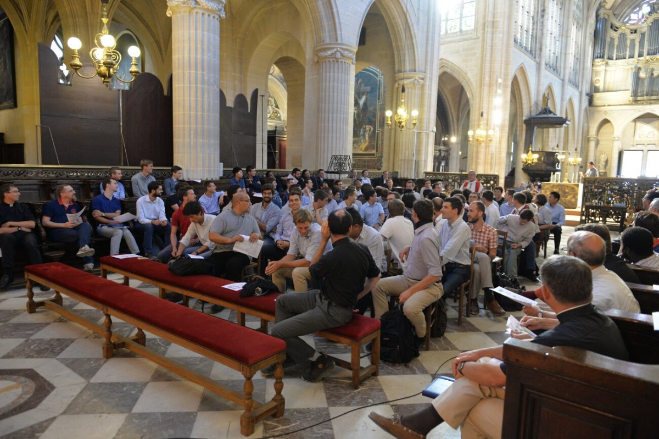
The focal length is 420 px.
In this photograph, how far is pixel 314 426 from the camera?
2645 millimetres

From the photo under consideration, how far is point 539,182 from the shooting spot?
2092cm

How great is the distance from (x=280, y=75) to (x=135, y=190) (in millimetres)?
18640

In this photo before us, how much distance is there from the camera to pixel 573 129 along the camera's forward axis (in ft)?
101

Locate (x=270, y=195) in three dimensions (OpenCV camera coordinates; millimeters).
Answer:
(-842, -345, 6000)

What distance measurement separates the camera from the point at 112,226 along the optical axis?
6.30 metres

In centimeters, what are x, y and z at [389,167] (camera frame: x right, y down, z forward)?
(230, -200, 1609)

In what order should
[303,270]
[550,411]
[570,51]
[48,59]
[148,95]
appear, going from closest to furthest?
[550,411]
[303,270]
[48,59]
[148,95]
[570,51]

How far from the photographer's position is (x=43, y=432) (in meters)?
2.51

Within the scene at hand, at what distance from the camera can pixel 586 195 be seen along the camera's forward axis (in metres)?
13.8

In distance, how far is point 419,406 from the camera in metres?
2.91

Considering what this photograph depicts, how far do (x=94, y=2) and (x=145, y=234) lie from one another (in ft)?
30.3

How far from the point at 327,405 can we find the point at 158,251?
4.94 meters

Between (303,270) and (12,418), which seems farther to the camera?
(303,270)

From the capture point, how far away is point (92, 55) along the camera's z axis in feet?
22.7

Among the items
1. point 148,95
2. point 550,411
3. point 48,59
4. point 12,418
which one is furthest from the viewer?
point 148,95

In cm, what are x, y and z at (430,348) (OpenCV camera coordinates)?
(93, 120, 390)

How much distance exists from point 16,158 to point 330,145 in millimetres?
10263

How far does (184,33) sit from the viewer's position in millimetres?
7914

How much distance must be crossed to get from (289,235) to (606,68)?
35.6 meters

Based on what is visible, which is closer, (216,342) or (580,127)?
(216,342)

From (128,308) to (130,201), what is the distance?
13.8ft

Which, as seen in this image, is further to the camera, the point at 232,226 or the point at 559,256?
the point at 232,226
